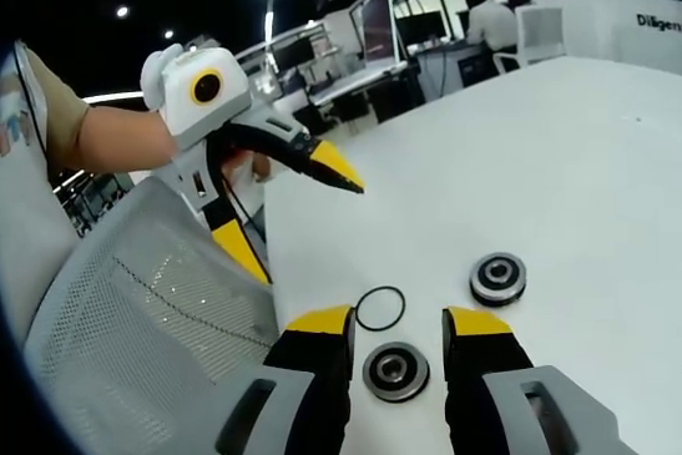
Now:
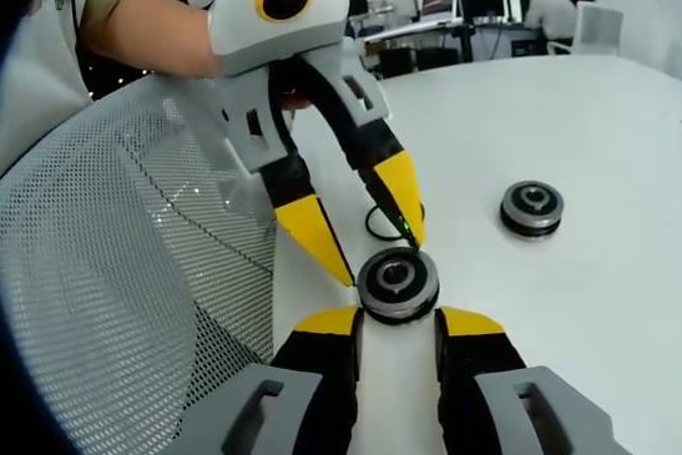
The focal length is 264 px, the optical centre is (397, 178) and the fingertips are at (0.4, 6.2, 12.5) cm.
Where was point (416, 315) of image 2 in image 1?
[413, 395]
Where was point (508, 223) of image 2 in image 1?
[479, 300]
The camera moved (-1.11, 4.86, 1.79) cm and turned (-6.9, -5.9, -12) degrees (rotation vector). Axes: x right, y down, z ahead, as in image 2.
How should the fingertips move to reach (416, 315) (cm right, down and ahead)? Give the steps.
Match in image 1: (413, 395)
Lens distortion: too large to triangulate
Depth: about 11.6 cm
Right of the camera: about 0.9 cm
Down from the camera: about 6.6 cm
From the fingertips = (right, down, depth) - fingertips = (0.9, 6.6, 11.6) - (0.4, 6.2, 12.5) = (0.5, 0.4, -0.9) cm
Is that point where the fingertips would close? yes
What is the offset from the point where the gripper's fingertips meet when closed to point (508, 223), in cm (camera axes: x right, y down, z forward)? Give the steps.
Match in image 1: (479, 300)
Lens distortion: too large to triangulate
Depth: about 15.5 cm
Right of the camera: about 7.0 cm
Down from the camera: about 2.9 cm
From the fingertips = (right, down, depth) - fingertips = (7.0, 2.9, 15.5) - (0.4, 6.2, 12.5) = (6.6, -3.3, 3.0) cm
Is that point where the fingertips would close? no
